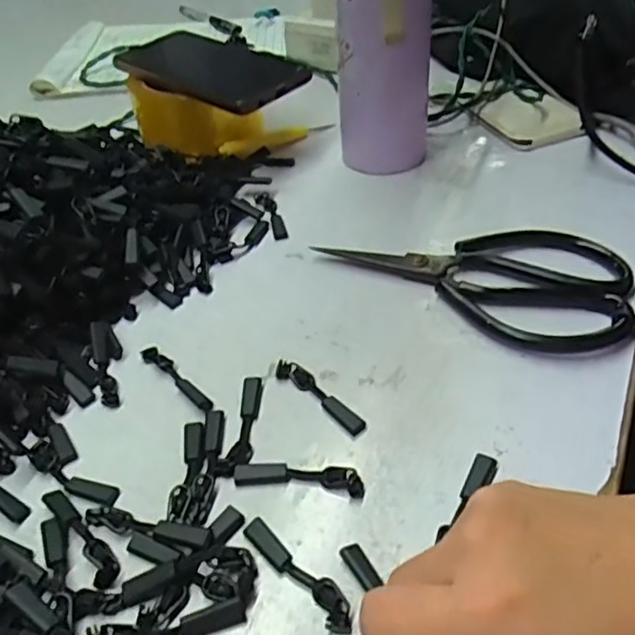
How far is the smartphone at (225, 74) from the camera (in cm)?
48.2
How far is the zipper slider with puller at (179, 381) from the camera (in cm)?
32.7
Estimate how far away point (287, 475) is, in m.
0.276
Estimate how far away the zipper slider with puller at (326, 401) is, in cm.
31.1
